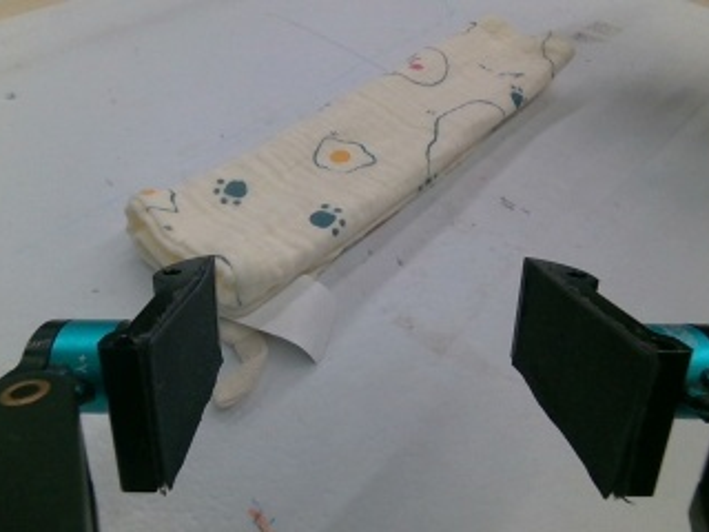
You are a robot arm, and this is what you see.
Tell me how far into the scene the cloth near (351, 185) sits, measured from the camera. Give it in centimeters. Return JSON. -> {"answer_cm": 21.1}
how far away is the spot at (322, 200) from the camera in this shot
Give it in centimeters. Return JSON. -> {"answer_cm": 20.1}
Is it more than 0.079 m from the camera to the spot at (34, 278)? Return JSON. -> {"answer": true}
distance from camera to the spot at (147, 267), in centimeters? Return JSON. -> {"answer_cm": 20.0}
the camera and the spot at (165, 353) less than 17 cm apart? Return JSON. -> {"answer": true}
